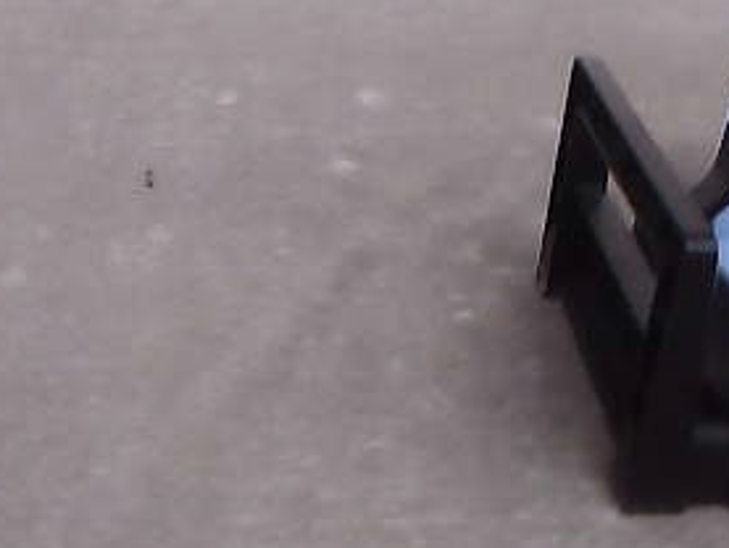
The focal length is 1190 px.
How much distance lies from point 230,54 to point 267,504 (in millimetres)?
328

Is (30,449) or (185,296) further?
(185,296)

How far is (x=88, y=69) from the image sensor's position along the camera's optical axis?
1.831ft

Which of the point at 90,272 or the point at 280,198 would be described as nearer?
the point at 90,272

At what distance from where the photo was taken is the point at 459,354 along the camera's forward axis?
371 millimetres

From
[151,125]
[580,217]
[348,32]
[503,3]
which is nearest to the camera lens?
[580,217]

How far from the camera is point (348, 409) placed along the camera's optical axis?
34.2 centimetres

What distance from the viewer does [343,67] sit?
578 mm

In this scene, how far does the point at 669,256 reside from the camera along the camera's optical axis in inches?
11.11

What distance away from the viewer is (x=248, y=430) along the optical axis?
0.331 meters

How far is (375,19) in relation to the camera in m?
0.638

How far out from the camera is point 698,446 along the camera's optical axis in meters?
0.309

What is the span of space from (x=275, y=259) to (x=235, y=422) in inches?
3.74

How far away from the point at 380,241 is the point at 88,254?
10.3 centimetres

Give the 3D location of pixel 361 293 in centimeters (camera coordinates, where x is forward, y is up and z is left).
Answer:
(39.8, -0.7, 0.1)

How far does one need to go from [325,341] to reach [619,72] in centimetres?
28.1

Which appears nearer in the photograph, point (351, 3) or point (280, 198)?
point (280, 198)

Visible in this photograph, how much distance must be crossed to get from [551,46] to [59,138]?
26.1 centimetres

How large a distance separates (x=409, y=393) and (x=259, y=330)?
0.056m

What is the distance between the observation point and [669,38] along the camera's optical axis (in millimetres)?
634

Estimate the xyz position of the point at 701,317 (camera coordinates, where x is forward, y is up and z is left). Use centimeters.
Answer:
(28.4, -1.0, -7.9)

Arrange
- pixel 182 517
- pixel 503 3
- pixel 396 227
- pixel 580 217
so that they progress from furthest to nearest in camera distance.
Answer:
pixel 503 3 > pixel 396 227 > pixel 580 217 > pixel 182 517

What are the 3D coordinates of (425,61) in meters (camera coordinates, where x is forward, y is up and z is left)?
(0.591, 0.104, -0.029)
